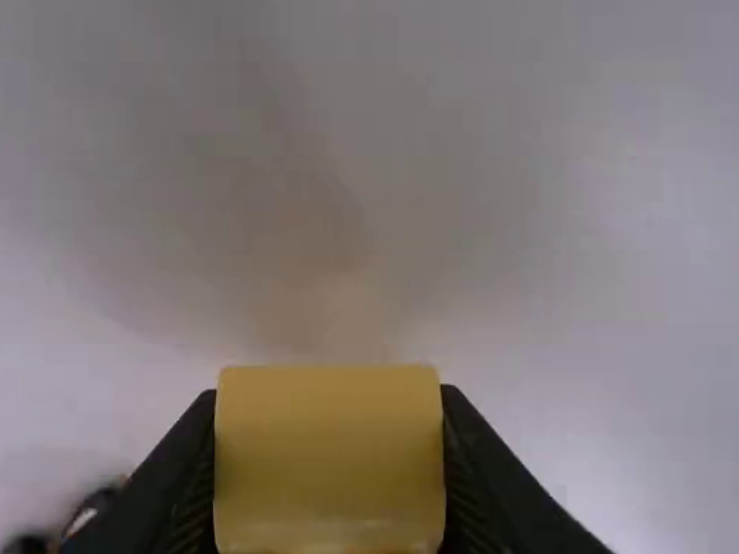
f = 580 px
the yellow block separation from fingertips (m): 0.032
